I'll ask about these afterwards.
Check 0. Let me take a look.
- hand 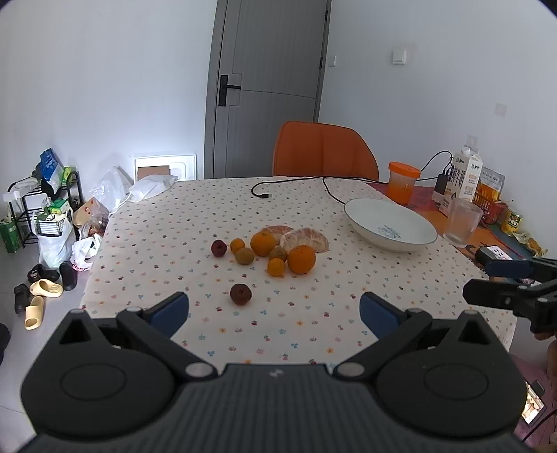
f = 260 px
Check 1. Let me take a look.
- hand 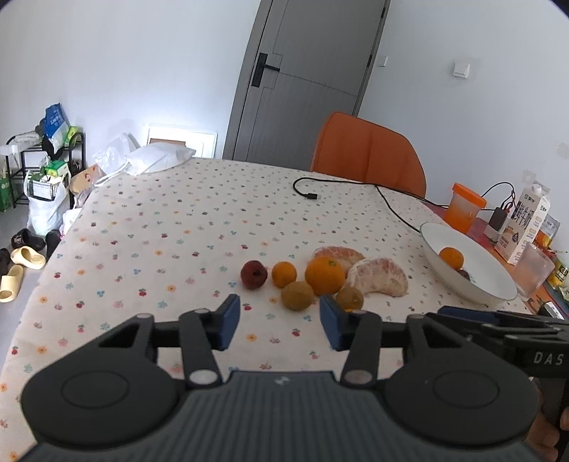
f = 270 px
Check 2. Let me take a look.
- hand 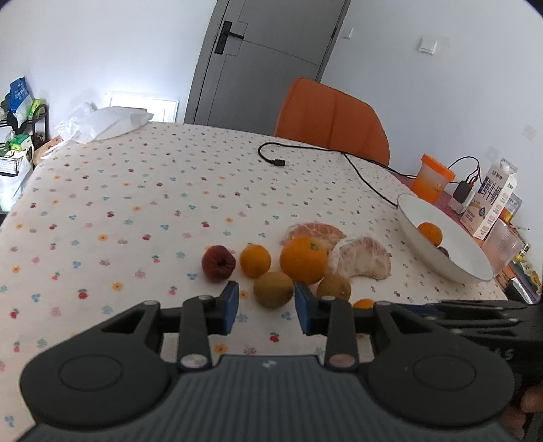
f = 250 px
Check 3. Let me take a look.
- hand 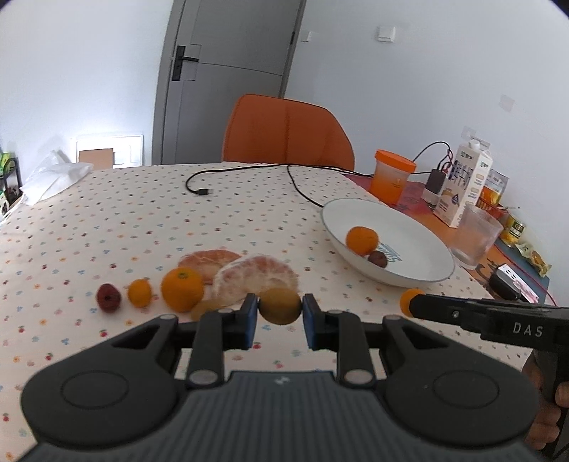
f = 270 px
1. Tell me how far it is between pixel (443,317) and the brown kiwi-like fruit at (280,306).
11.3 centimeters.
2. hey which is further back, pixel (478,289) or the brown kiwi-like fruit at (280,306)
Pixel (478,289).
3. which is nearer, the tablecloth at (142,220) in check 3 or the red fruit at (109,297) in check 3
The red fruit.
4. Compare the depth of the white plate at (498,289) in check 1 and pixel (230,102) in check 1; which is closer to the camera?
The white plate at (498,289) in check 1.
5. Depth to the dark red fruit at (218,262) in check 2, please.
17.2 centimeters.
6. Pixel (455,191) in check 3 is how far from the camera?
53.9 centimeters.
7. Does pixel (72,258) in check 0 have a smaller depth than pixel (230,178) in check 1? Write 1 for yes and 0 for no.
0
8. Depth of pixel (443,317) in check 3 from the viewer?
15.0 centimeters.
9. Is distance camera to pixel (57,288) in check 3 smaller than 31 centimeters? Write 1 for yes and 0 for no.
1
